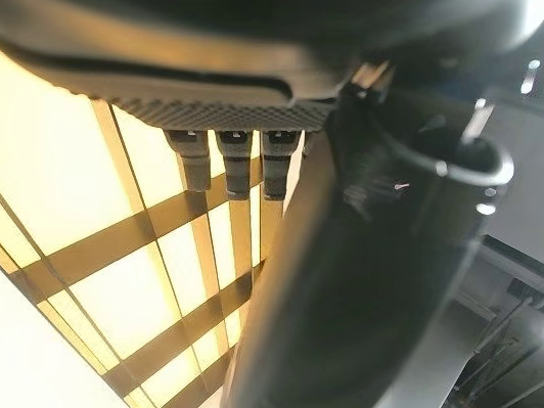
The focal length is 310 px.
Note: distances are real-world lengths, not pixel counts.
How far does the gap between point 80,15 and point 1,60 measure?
2.006 ft

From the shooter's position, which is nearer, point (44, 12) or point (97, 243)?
point (44, 12)

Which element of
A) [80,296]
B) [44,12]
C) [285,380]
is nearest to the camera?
[44,12]

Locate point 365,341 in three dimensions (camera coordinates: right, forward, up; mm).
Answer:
(19, 63, -28)

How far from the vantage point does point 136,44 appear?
51 millimetres

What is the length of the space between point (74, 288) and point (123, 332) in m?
0.33

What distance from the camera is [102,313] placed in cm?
89.8

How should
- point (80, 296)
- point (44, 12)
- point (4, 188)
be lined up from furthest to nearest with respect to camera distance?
point (80, 296), point (4, 188), point (44, 12)

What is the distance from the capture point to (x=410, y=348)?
0.06m

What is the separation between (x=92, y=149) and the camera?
0.65m

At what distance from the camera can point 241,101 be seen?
6.5 centimetres

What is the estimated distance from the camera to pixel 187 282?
115.9 cm

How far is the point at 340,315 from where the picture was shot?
0.201 feet

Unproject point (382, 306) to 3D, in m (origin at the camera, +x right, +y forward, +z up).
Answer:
(0.022, 0.060, -0.020)

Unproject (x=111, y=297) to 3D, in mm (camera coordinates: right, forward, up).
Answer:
(-456, 891, -268)

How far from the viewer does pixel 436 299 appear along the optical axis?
5.9 cm

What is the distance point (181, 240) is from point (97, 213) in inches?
11.87

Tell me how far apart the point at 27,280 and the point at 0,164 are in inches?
10.54

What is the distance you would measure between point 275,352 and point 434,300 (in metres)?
0.03

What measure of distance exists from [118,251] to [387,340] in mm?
859

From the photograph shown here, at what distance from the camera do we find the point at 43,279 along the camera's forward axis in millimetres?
706

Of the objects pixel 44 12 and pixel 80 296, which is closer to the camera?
pixel 44 12

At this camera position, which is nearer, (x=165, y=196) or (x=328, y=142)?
(x=328, y=142)
